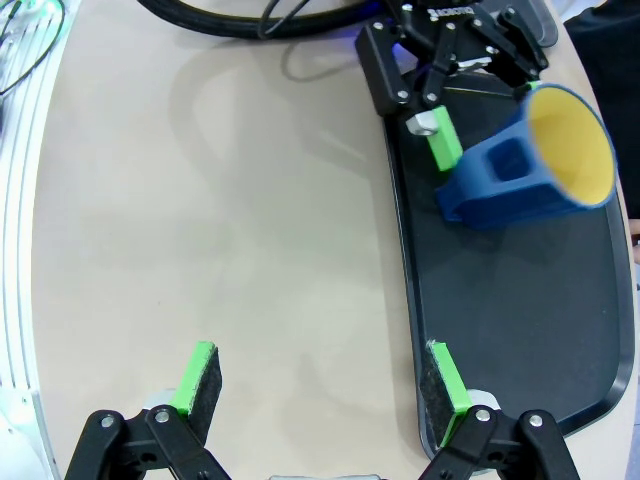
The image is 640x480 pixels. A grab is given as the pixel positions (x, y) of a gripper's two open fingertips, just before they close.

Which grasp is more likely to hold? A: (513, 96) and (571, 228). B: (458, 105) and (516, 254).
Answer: A

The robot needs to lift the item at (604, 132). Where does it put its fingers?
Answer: [[505, 96], [562, 232]]

